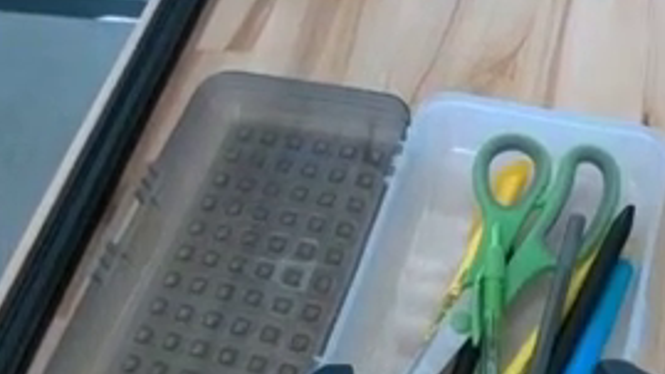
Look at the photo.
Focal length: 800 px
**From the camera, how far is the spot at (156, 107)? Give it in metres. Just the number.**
0.528

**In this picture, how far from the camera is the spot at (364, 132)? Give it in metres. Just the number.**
0.477

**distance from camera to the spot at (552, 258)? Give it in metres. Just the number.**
0.382

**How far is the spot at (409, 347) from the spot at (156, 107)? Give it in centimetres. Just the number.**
23.9

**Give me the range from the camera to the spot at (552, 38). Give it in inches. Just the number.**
19.2

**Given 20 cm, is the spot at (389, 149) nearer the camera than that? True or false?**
False

